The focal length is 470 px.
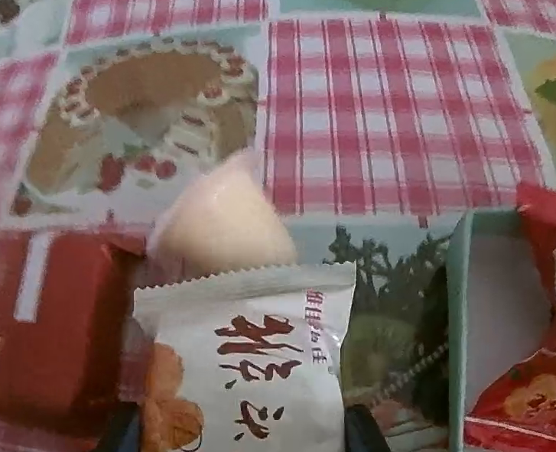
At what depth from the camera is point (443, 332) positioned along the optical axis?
0.491ft

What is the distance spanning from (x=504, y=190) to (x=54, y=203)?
19.2cm

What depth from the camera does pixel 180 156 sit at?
198 millimetres

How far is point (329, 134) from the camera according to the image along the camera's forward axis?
0.649 feet

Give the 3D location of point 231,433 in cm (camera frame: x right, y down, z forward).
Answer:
(-1.1, 5.0, 10.5)

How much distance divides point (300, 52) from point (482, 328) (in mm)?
155

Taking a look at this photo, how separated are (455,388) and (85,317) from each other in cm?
11.2

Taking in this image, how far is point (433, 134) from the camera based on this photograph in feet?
0.639

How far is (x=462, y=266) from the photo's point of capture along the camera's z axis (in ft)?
0.420

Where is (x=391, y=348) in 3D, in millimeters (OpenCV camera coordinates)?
(38, 39, 148)

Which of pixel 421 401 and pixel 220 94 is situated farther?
pixel 220 94

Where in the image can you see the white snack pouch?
(252, 424)

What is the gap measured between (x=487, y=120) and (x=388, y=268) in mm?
93

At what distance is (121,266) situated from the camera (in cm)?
15.4

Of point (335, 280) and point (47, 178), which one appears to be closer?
point (335, 280)

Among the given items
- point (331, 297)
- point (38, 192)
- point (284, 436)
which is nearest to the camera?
point (284, 436)

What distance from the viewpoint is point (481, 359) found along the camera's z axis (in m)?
0.138

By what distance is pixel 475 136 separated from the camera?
7.62 inches
